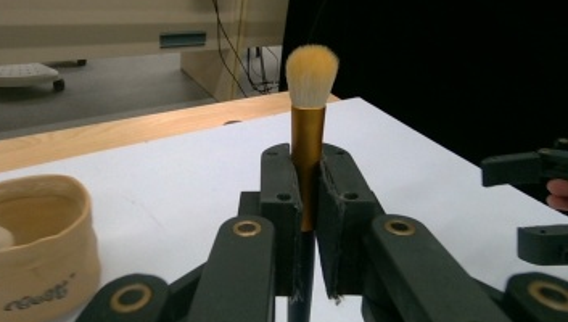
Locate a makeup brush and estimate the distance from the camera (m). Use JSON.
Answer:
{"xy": [308, 113], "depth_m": 0.095}

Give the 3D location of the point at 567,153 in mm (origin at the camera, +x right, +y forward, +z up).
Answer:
(211, 269, 6)

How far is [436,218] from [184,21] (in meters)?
1.327

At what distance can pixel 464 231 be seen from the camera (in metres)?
0.390

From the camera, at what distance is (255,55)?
1.873 m

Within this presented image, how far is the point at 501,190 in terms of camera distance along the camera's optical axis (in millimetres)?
471

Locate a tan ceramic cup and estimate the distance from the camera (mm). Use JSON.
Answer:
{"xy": [29, 256], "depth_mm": 193}

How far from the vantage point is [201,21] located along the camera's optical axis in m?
1.454

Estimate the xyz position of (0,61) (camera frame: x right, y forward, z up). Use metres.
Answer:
(-0.951, 1.111, 0.332)

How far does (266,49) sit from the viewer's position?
6.262ft

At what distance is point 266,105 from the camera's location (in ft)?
1.960

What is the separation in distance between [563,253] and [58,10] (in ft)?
4.641

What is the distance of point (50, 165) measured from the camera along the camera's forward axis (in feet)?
1.170

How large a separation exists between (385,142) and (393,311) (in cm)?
47.6

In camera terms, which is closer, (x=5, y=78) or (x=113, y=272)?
(x=113, y=272)

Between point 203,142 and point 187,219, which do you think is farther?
point 203,142

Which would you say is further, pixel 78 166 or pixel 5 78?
pixel 5 78

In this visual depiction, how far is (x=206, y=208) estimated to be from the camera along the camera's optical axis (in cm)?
34.7

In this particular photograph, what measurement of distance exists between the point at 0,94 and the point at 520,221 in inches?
76.49
